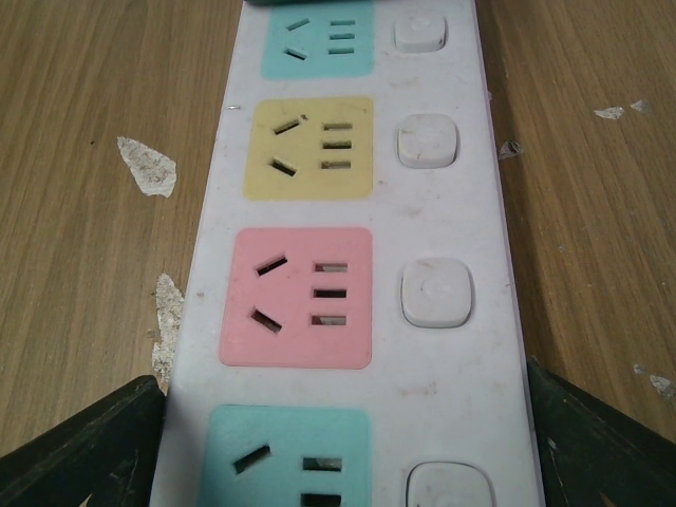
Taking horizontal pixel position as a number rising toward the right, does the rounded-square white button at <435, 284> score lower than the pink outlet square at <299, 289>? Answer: no
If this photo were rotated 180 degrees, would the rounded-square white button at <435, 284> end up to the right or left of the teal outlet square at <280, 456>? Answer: left
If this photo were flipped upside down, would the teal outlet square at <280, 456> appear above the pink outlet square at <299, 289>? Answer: yes
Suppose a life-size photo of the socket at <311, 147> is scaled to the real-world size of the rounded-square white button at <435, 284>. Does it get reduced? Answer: yes
